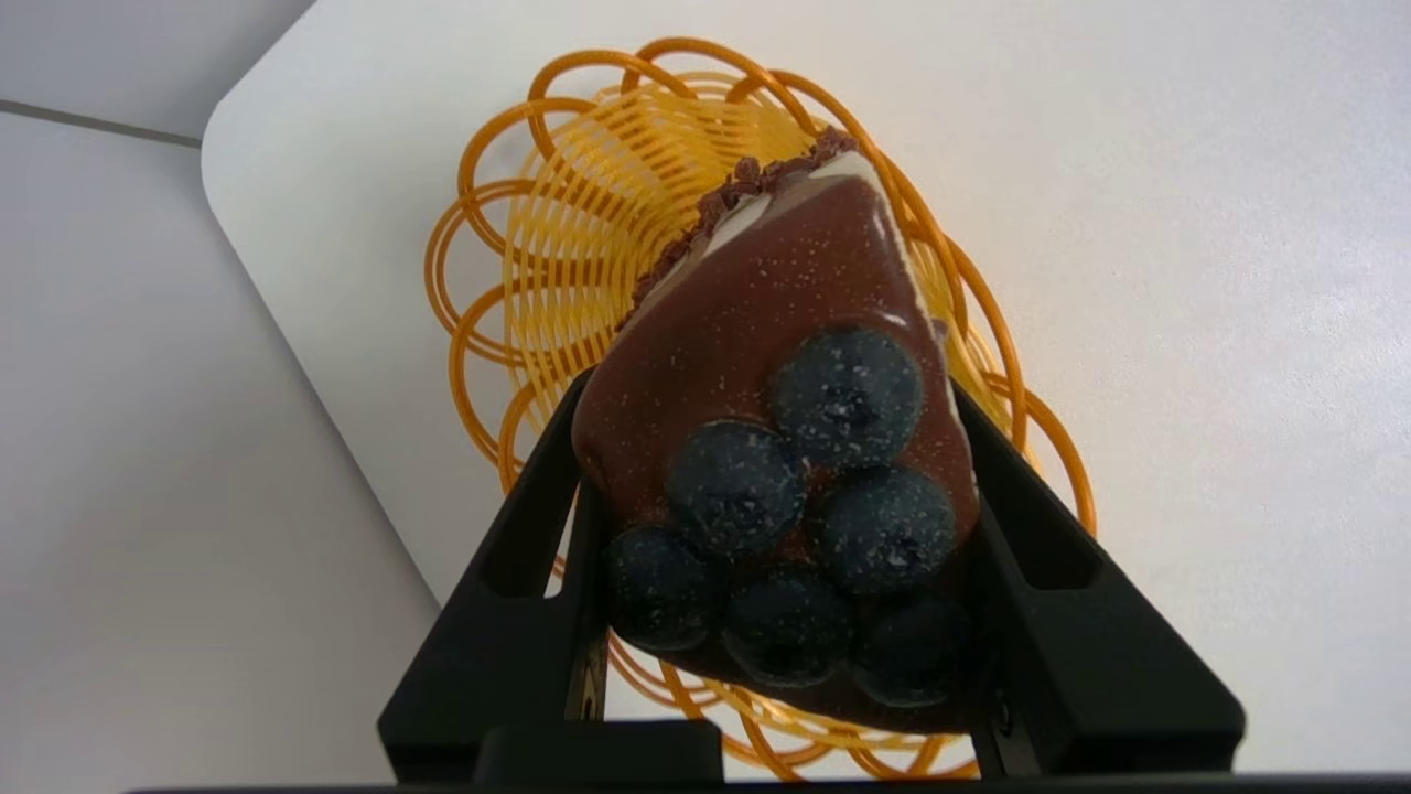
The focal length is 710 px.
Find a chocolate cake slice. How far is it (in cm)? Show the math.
Location: (772, 444)
Opposite edges: (601, 490), (956, 416)
Size in the image = sqrt((956 - 601)**2 + (490 - 416)**2) = 363 px
Actual size ~ 5.0 cm
Distance from the camera = focal length * actual size / size in the image = 710 * 5.0 / 363 = 9.8 cm
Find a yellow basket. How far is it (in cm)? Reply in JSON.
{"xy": [644, 147], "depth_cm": 17.7}
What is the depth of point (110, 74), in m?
0.22
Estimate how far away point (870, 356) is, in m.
0.09
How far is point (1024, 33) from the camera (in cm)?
17.7
